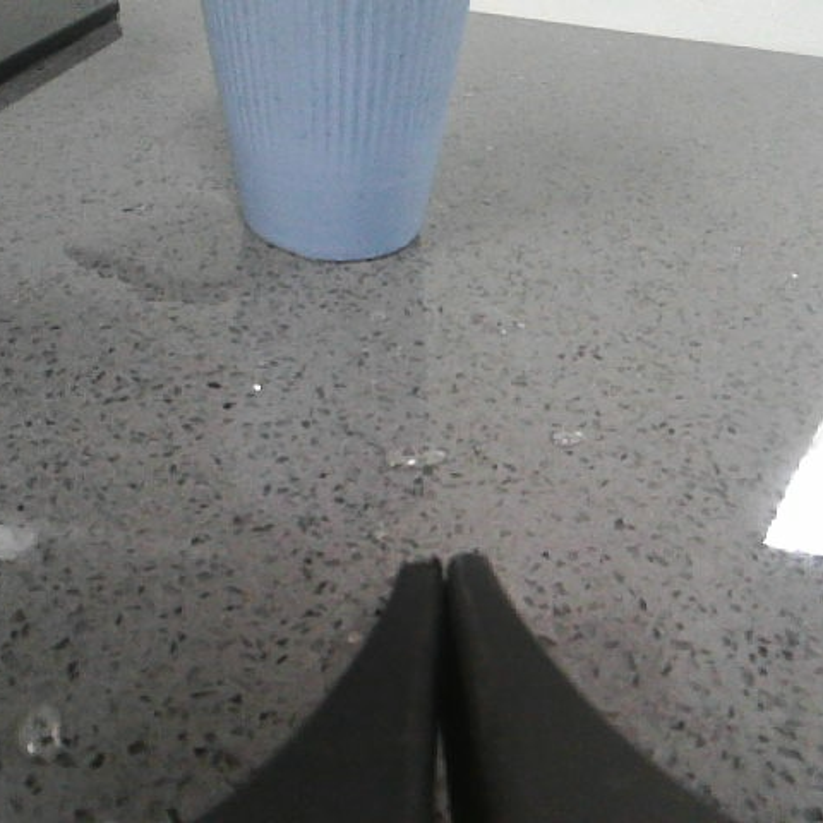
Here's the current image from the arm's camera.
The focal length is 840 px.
Horizontally, the light blue ribbed cup is offset from the gripper to the left.
In my own camera frame, to point at the light blue ribbed cup I have to go up.
Projected onto the approach axis, the distance from the fingertips to the light blue ribbed cup comes to 0.126m.
